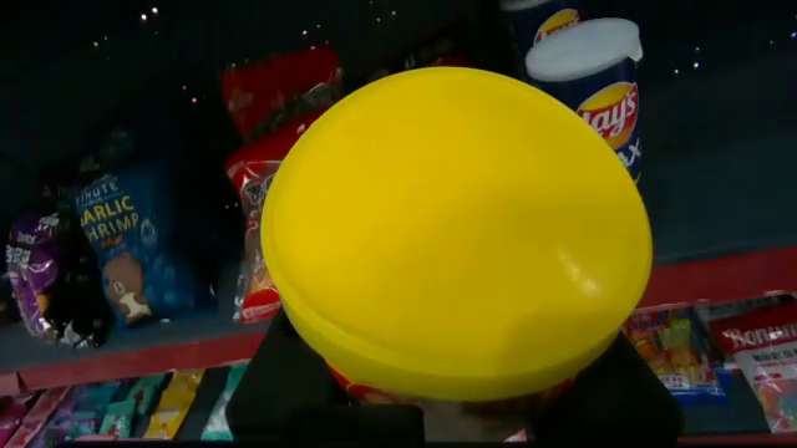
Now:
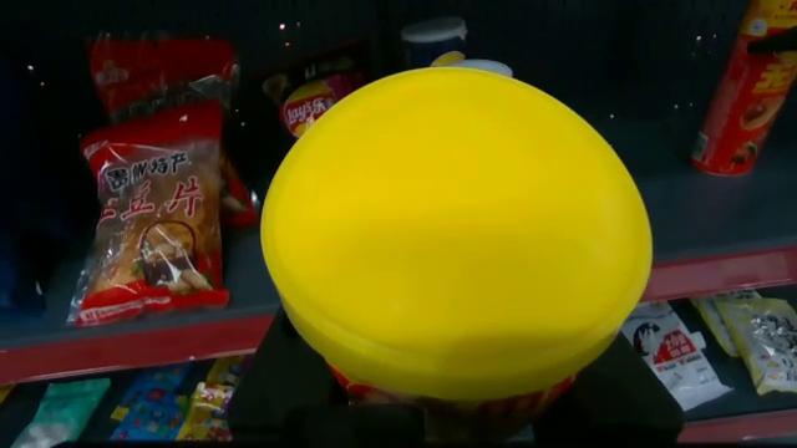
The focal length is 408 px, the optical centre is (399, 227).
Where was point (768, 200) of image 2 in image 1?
out of view
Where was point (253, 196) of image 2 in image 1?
hidden
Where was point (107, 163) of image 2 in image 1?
[246, 180]
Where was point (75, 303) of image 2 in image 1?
[238, 302]
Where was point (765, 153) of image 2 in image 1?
out of view
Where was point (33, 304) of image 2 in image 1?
[209, 303]
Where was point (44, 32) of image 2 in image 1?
[188, 75]
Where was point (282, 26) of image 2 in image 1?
[378, 20]
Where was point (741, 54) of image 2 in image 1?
out of view
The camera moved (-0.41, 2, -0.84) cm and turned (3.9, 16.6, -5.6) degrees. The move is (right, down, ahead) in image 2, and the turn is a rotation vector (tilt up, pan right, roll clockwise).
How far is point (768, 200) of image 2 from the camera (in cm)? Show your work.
Same point in image 1: out of view, so can't triangulate
Depth ≈ 44.7 cm
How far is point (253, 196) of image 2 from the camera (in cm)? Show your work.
Same point in image 1: hidden, so can't triangulate
Depth ≈ 56.1 cm
